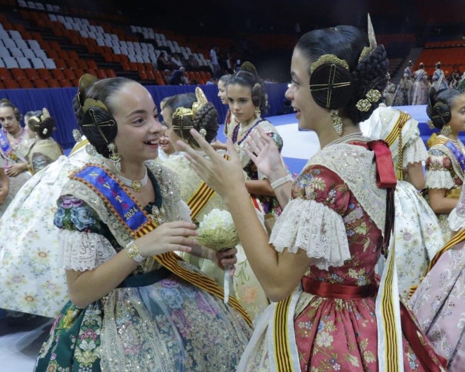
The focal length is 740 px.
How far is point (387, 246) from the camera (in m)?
1.68
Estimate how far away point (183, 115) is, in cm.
259.0
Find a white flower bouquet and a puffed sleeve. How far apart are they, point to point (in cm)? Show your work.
White flower bouquet: pixel (218, 237), depth ~ 189.5 cm
Puffed sleeve: pixel (315, 218), depth ~ 151.5 cm
Offset in the image plane ~ 21.6 cm
Depth offset = 189.5 - 151.5 = 38.0 cm
Total distance = sqrt(offset in the image plane**2 + depth offset**2) = sqrt(21.6**2 + 38.0**2) = 43.7 cm
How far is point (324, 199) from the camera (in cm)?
152.2
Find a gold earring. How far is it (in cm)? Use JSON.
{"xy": [114, 156], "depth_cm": 188.4}
